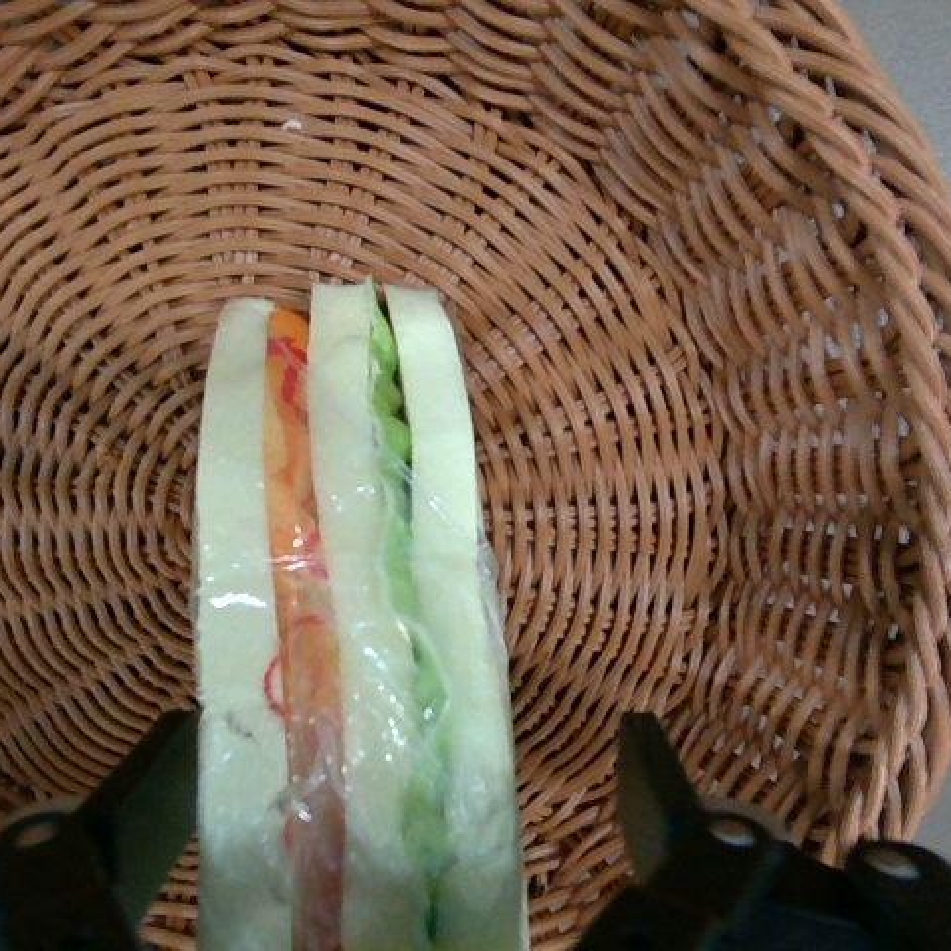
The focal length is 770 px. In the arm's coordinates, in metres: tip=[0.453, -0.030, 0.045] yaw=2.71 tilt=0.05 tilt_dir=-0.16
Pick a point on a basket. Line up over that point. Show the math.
Basket: pixel (765, 397)
Going straight down, the gripper lands at: (416, 731)
Error right in the picture ≈ 0.076 m
Error up in the picture ≈ 0.069 m
Picture right, in the arm's axes = (cos(yaw), sin(yaw)) = (cos(2.71), sin(2.71)) = (-0.908, 0.418)
Picture up, in the arm's axes = (-sin(yaw), cos(yaw)) = (-0.418, -0.908)
Move = error right · picture right + error up · picture up = 0.076 · (-0.908, 0.418) + 0.069 · (-0.418, -0.908) = (-0.098, -0.031) m
Target = tip + move = (0.453, -0.030) + (-0.098, -0.031) = (0.355, -0.061) m
Distance to move = √((-0.098)² + (-0.031)²) = 0.103 m
Lined up before moving (within 0.02 m)? 0.103 ≥ 0.02, so no
